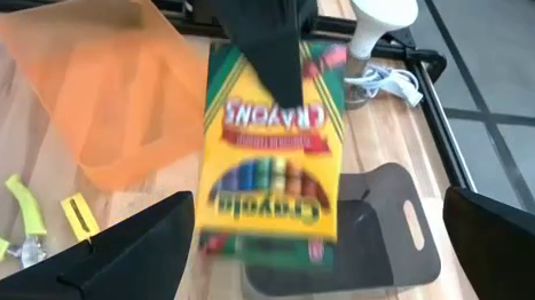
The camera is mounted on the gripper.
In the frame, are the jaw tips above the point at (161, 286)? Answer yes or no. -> Yes
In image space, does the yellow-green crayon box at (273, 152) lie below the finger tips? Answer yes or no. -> No
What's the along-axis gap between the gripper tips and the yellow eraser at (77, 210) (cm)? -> 24.2 cm
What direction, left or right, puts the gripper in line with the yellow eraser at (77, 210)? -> Left
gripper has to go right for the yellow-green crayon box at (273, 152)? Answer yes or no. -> No
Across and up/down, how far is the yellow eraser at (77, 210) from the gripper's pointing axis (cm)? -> Left by 23.5 cm and down by 14.2 cm
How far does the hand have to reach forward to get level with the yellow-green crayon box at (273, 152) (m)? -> 0.075 m
